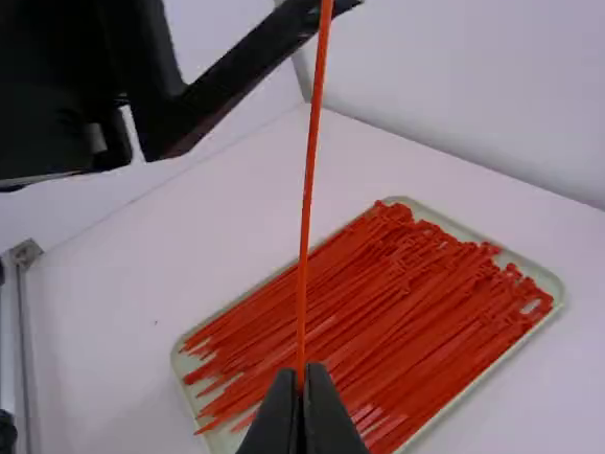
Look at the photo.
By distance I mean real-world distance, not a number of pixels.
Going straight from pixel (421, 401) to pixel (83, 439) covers 361 mm.
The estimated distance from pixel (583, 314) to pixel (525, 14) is 331 mm.
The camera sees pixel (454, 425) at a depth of 347 mm.
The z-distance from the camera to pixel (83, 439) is 433 mm.
